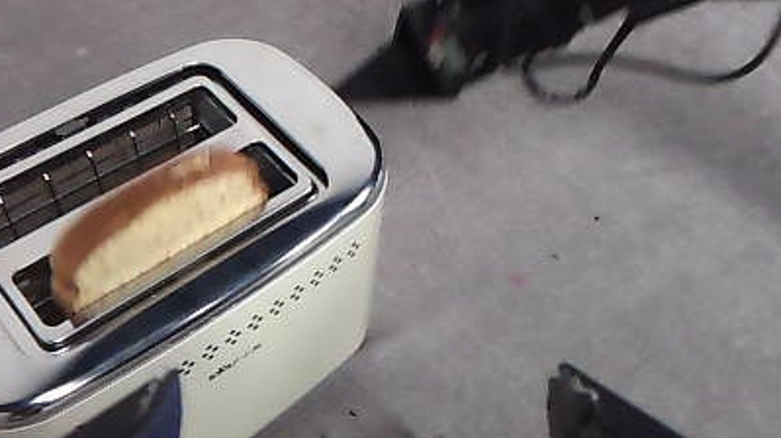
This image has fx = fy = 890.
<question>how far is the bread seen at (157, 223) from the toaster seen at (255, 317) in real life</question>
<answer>My estimate is 7.3 cm.</answer>
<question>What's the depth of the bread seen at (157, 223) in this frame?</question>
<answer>Looks like 39.2 cm.</answer>
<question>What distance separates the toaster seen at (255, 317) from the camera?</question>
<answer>It's roughly 43.4 cm from the lens.</answer>
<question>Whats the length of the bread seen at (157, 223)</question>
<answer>Best guess, 10.9 cm.</answer>
